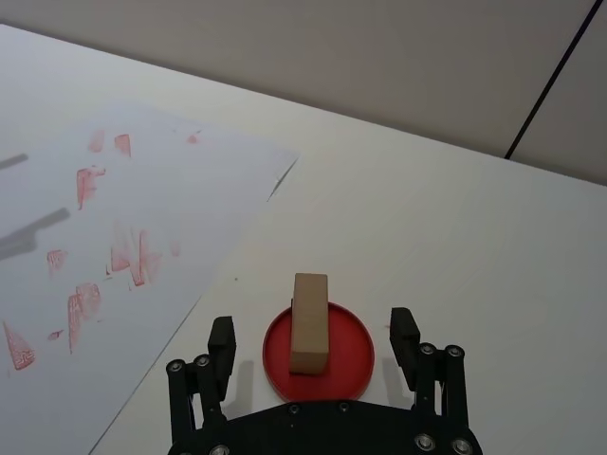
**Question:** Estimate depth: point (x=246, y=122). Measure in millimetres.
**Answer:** 360 mm

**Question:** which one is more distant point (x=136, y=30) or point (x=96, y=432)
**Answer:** point (x=136, y=30)

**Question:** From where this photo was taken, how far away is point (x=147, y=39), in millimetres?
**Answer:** 432 mm

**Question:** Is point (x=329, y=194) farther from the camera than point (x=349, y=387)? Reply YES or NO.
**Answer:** YES

